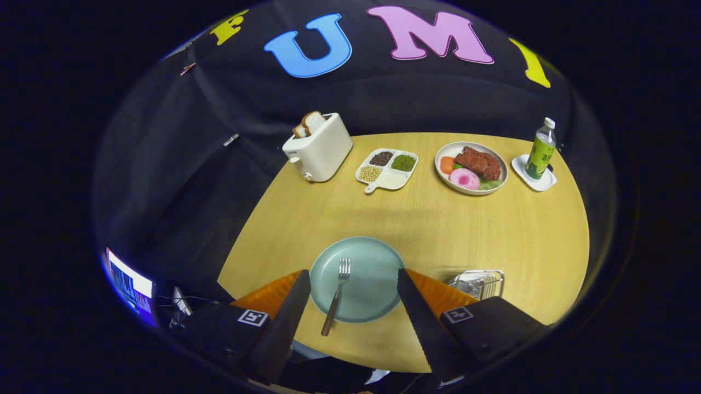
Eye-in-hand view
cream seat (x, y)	no cream seat visible
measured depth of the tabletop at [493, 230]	285 mm
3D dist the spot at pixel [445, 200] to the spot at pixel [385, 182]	161 mm
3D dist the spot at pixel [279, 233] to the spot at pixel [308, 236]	106 mm
